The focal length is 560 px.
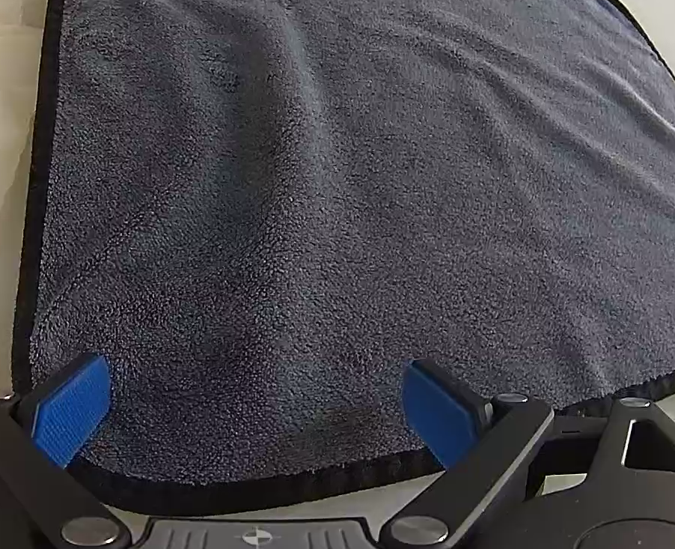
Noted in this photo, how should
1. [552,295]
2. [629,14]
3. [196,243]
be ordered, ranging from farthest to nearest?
[629,14], [552,295], [196,243]

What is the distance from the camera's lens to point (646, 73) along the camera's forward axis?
0.963 ft

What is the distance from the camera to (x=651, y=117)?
267 millimetres

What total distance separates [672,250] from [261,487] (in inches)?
8.00

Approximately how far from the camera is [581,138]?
0.794 feet

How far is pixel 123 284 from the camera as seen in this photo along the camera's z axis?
0.527 ft

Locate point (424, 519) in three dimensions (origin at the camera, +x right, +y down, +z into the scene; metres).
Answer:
(0.012, 0.032, 0.068)

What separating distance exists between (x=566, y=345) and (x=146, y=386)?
140mm

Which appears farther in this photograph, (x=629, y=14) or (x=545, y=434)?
(x=629, y=14)

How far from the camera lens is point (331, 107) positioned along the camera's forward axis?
8.42 inches

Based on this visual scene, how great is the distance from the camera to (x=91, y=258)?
16.2 centimetres

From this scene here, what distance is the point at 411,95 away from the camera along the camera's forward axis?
8.98 inches

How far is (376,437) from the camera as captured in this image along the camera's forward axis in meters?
0.156

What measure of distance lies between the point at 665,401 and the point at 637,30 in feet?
0.869

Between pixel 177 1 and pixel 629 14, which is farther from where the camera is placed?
pixel 629 14

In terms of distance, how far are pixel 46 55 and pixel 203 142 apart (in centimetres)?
8.9

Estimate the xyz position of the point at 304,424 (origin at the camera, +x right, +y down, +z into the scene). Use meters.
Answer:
(-0.008, 0.042, 0.154)

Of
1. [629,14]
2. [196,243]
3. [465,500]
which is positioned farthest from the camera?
[629,14]

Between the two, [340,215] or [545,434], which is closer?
[545,434]

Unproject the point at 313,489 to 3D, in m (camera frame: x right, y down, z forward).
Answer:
(-0.005, 0.059, 0.146)

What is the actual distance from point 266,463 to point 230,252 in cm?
6.7

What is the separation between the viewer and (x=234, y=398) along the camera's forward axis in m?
0.152

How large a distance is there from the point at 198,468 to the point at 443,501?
0.089 metres
